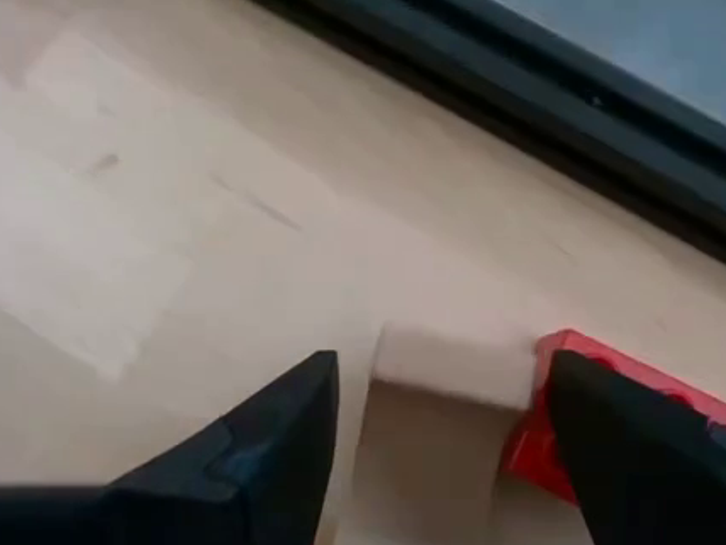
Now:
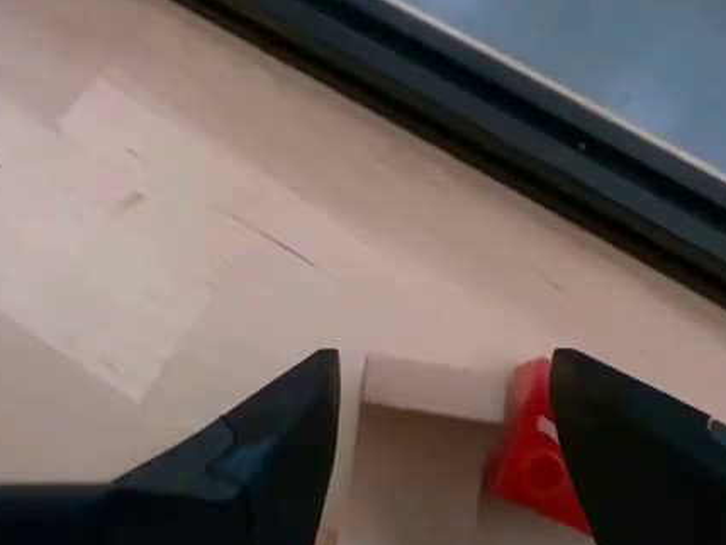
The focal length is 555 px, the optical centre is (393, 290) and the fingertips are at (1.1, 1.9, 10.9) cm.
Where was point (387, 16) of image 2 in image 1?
out of view
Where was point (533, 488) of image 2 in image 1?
[551, 468]
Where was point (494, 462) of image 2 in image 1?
[511, 441]
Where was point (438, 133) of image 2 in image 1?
[438, 83]
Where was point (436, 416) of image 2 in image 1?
[449, 393]
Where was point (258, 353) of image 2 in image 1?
[248, 328]
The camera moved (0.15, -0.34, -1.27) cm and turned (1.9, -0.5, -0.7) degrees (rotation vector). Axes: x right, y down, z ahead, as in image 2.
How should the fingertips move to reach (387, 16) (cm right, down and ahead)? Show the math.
Same point in image 1: out of view, so can't triangulate
Depth by eye ~ 14.6 cm
Right of the camera = (x - centre x) * depth / focal length = (387 - 393) * 14.6 / 555 = -0.2 cm
Down from the camera = (y - centre y) * depth / focal length = (16 - 290) * 14.6 / 555 = -7.2 cm
From the fingertips = (right, down, depth) - fingertips = (-0.2, -7.2, 14.6) - (1.1, 1.9, 10.9) = (-1.3, -9.1, 3.7) cm
Between the fingers? no
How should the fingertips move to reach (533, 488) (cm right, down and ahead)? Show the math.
Same point in image 1: (551, 468)
Lens distortion: small
Without the rotation = (551, 468) rotated by (-1.9, 0.5, 0.7) degrees = (556, 491)
Disparity in x = 556 - 533 = 23 px
Pixels from centre = 556 - 393 = 163 px
Depth = (focal length * move right - pixels from centre * move ahead) / disparity = (555 * 0.15 - 163 * (-1.27)) / 23 = (83.25 - (-207.01)) / 23 = 290.26 / 23 = 12.6 cm
Right of the camera = (x - centre x) * depth / focal length = (533 - 393) * 12.6 / 555 = 3.2 cm
Down from the camera = (y - centre y) * depth / focal length = (488 - 290) * 12.6 / 555 = 4.5 cm
From the fingertips = (right, down, depth) - fingertips = (3.2, 4.5, 12.6) - (1.1, 1.9, 10.9) = (2.1, 2.6, 1.7) cm
Between the fingers? no
